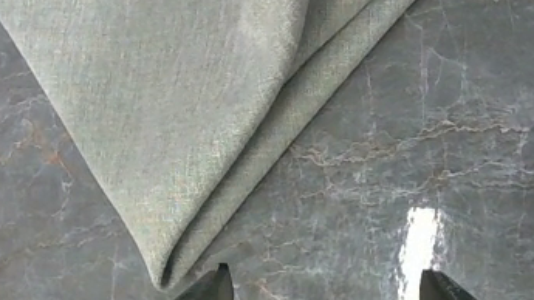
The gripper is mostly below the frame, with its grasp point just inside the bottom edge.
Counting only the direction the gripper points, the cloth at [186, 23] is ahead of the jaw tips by eighteen centimetres.
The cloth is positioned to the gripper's left.
